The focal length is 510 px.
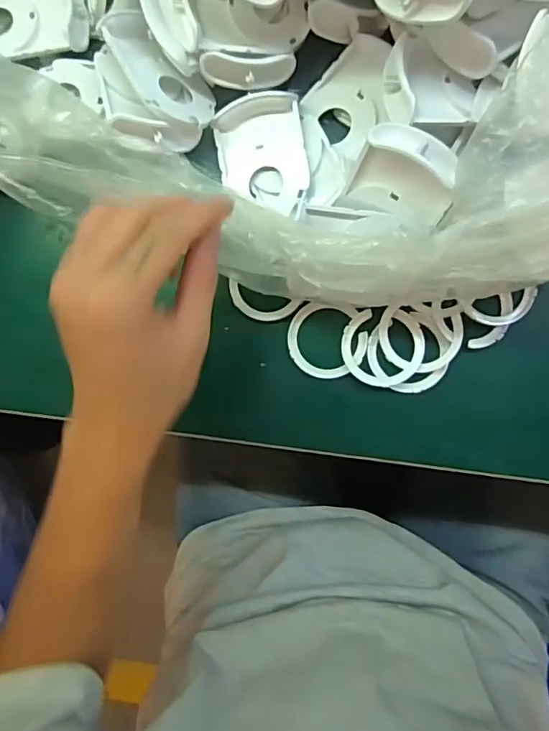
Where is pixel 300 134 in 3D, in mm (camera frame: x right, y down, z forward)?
(16, -146, 322)

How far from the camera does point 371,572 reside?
0.46 metres

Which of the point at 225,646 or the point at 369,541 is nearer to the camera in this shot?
the point at 225,646

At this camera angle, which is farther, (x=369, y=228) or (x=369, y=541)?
(x=369, y=541)

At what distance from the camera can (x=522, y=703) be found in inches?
16.55

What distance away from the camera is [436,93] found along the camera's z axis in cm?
28.5

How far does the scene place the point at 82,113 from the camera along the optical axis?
0.30 meters

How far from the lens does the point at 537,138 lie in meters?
0.23

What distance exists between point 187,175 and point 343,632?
356 millimetres

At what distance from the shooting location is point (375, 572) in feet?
1.51

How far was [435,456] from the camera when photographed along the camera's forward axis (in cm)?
31.9

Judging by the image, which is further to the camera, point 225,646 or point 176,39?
point 225,646

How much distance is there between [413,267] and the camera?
249 millimetres

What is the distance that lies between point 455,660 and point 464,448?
0.646 feet

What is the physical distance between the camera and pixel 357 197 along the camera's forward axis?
0.30 metres

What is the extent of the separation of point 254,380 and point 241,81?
18.8 centimetres

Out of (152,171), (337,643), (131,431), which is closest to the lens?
(131,431)

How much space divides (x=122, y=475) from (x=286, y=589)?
0.812ft

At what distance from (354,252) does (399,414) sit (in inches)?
4.51

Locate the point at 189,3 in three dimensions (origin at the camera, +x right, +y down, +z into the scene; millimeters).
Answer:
(-50, -213, 301)

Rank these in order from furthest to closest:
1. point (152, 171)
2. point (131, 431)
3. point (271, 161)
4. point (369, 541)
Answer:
point (369, 541) → point (271, 161) → point (152, 171) → point (131, 431)

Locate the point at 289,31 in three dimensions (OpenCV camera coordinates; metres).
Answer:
(0.009, -0.207, 0.317)

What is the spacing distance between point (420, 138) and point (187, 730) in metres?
0.38
